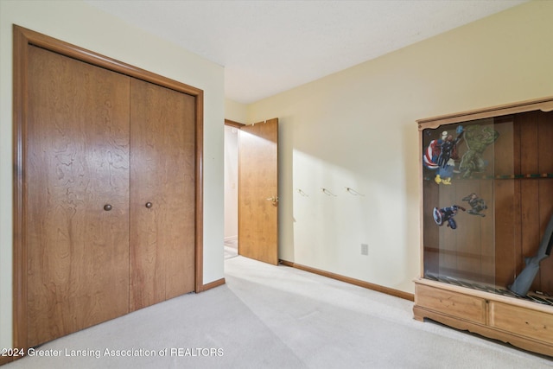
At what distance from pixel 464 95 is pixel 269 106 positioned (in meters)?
2.39

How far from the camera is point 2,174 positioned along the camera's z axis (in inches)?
59.5

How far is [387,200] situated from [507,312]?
1.18 m

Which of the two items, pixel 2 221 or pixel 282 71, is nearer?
pixel 2 221

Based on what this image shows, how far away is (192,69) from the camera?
2512 mm

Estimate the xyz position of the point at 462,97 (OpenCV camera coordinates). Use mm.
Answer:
(1598, -749, 2094)

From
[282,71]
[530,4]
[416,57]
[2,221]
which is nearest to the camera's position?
[2,221]

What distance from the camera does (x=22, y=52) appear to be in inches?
61.8

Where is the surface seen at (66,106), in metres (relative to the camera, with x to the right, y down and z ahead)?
(-1.54, -0.57, 1.79)

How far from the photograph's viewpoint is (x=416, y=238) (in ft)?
7.63

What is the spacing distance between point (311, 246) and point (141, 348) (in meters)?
2.06

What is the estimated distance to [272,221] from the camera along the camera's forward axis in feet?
11.5

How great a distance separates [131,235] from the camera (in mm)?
2125

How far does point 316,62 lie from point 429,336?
2.71 metres

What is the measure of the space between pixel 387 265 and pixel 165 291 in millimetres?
2216

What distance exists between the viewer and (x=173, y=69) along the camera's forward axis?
7.75 ft

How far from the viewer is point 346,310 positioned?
2.16 m

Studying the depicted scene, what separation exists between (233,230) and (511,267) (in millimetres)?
4512

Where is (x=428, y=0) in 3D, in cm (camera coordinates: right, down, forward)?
(112, -136, 180)

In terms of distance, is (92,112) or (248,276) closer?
(92,112)

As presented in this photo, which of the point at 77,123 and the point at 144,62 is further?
the point at 144,62

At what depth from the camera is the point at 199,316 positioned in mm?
2053

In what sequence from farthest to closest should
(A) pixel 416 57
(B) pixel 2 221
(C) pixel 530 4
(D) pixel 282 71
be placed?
(D) pixel 282 71 → (A) pixel 416 57 → (C) pixel 530 4 → (B) pixel 2 221
